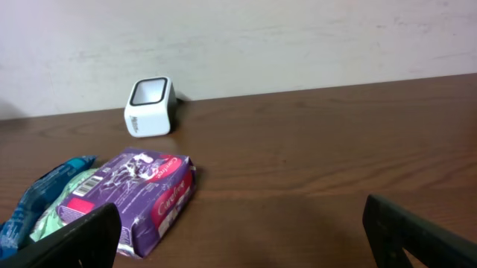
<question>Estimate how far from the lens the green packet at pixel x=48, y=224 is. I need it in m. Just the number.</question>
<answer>0.292</answer>
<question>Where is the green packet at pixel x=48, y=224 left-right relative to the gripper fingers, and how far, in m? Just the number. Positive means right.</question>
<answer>-0.229</answer>
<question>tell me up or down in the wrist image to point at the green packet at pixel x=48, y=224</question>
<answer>down</answer>
